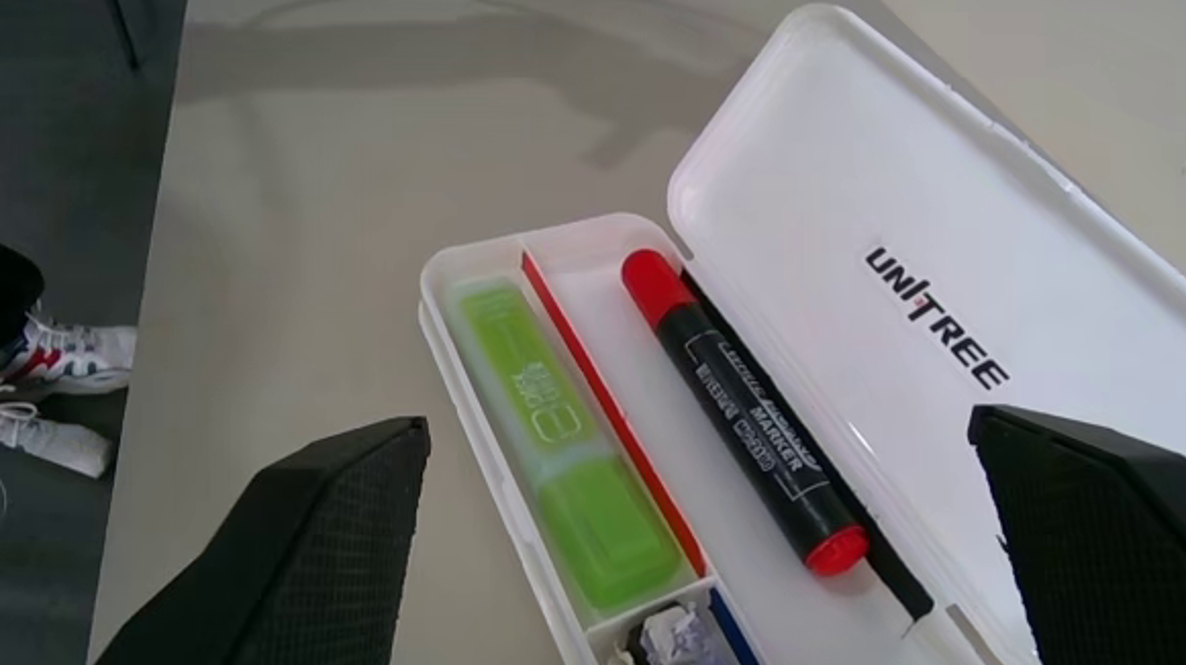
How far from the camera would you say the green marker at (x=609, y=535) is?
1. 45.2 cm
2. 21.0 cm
2
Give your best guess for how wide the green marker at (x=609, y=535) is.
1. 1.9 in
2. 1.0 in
2
